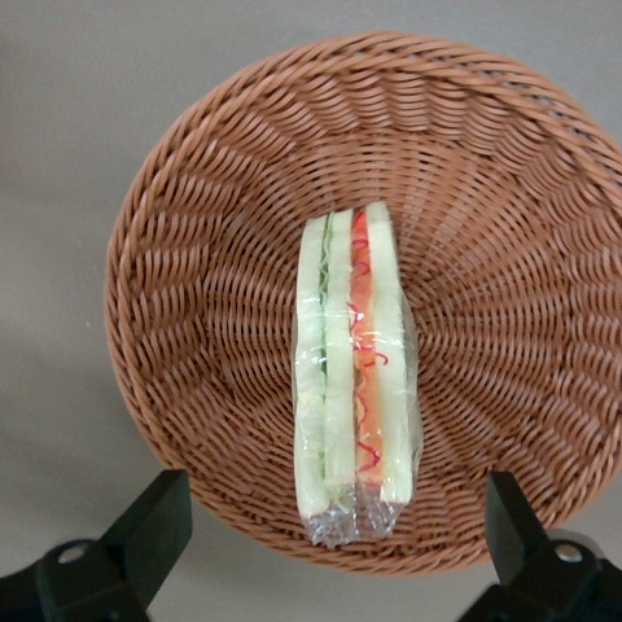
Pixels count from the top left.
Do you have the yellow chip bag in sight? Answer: no
